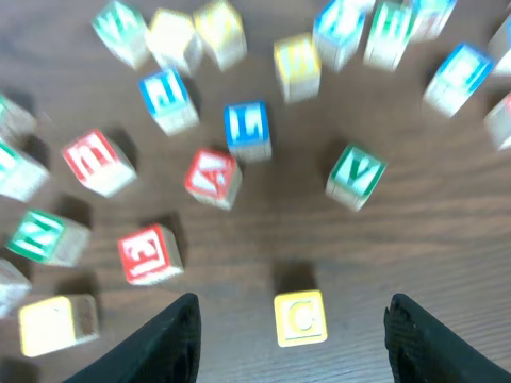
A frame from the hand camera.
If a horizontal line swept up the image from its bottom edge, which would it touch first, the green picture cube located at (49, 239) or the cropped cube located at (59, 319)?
the cropped cube
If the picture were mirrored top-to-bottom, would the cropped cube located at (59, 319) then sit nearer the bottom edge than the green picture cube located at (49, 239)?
no
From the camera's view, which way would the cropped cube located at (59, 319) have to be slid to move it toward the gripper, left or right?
right
